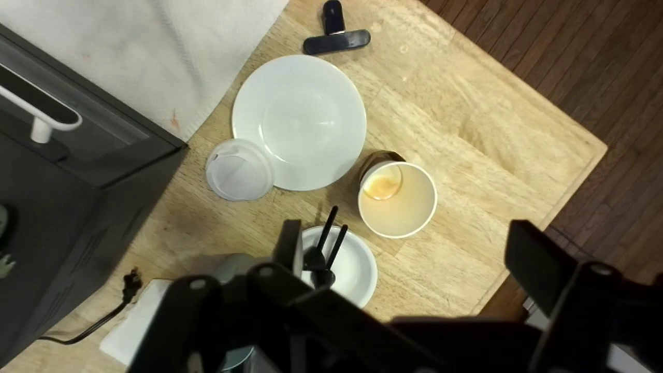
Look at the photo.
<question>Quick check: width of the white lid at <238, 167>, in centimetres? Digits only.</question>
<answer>9</answer>
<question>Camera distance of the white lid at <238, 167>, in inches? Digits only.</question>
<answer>19</answer>
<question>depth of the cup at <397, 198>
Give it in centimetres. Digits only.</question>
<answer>51</answer>
